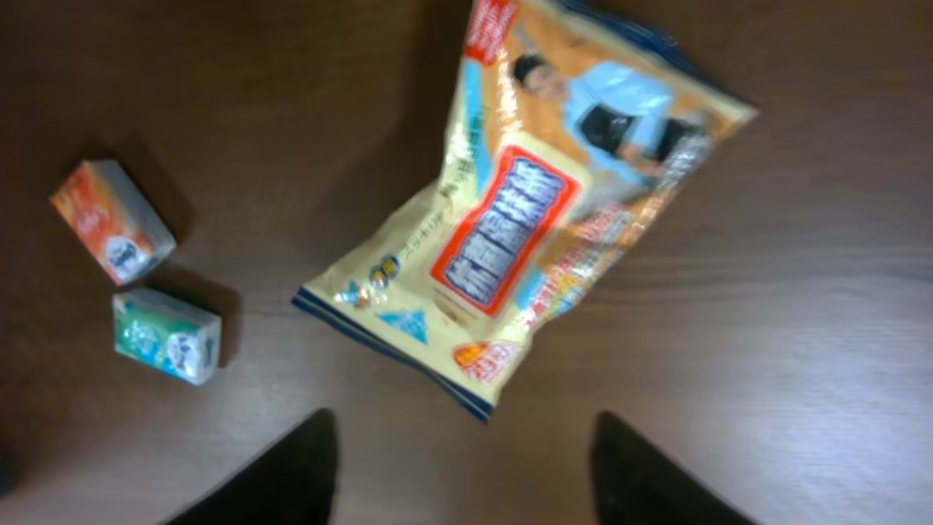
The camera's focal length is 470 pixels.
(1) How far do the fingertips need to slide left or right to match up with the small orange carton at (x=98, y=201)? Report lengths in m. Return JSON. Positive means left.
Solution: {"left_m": 0.247}
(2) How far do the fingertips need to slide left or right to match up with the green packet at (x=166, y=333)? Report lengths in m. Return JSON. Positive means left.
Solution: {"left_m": 0.213}
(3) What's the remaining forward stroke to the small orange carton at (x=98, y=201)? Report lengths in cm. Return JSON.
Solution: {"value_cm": 23.0}
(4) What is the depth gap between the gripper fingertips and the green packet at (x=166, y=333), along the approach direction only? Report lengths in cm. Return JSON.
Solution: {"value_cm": 21.1}
